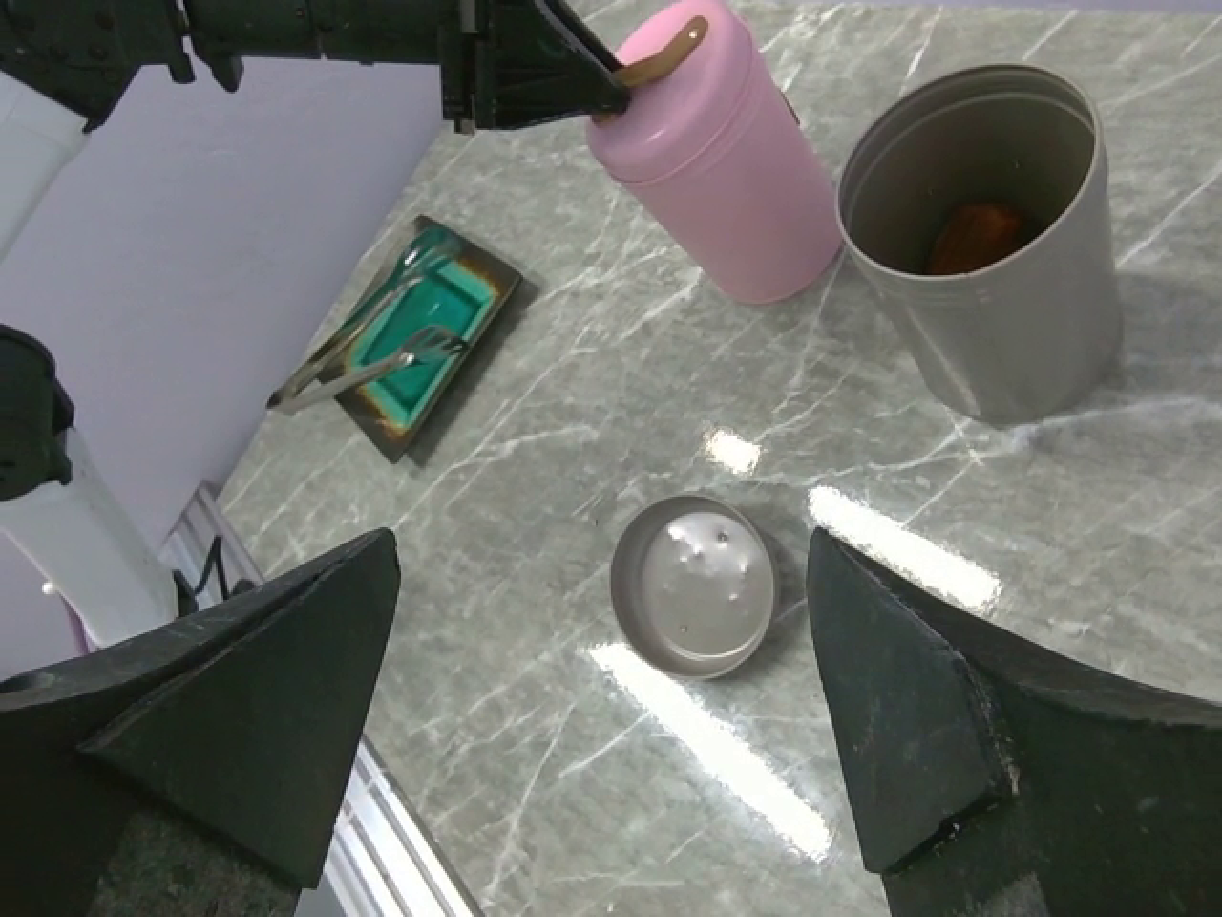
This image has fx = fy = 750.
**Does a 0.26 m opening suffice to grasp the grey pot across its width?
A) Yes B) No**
A

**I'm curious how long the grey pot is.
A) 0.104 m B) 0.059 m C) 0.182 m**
C

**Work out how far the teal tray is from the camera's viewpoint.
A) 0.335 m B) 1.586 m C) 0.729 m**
C

